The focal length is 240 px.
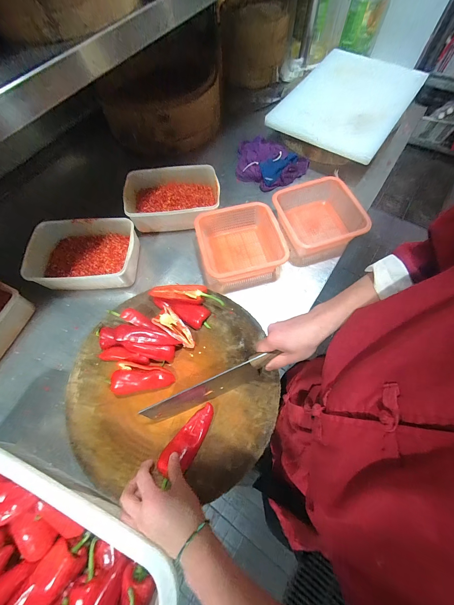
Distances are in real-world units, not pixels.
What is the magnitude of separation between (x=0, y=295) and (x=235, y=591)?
777mm

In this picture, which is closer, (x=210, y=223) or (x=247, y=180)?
(x=210, y=223)

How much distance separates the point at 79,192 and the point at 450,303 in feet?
3.919

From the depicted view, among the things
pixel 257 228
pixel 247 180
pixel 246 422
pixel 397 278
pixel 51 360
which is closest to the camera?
pixel 397 278

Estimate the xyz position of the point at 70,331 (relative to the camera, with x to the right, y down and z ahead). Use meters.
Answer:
(-0.395, 0.073, 0.606)

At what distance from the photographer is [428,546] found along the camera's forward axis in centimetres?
16.5

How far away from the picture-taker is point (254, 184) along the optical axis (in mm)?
794

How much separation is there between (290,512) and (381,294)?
0.378 m

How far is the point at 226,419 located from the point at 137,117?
3.013 ft

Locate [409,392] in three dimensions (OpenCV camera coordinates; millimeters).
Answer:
(162, 80, 213)

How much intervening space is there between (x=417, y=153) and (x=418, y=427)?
240.6 cm

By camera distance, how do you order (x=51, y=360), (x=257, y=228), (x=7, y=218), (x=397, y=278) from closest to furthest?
(x=397, y=278) < (x=51, y=360) < (x=257, y=228) < (x=7, y=218)

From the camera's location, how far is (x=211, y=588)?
0.265 meters

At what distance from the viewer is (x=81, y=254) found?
2.167 ft

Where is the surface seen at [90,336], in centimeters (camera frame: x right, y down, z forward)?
(-29.8, 7.4, 52.5)

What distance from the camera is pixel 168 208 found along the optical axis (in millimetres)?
716

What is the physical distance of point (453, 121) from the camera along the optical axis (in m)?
1.670

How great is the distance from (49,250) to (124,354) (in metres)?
0.408

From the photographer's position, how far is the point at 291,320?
0.393 m

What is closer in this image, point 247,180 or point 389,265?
point 389,265

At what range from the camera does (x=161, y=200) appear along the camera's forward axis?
2.413 ft

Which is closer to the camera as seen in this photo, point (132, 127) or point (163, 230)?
point (163, 230)

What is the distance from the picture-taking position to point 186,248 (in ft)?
2.287
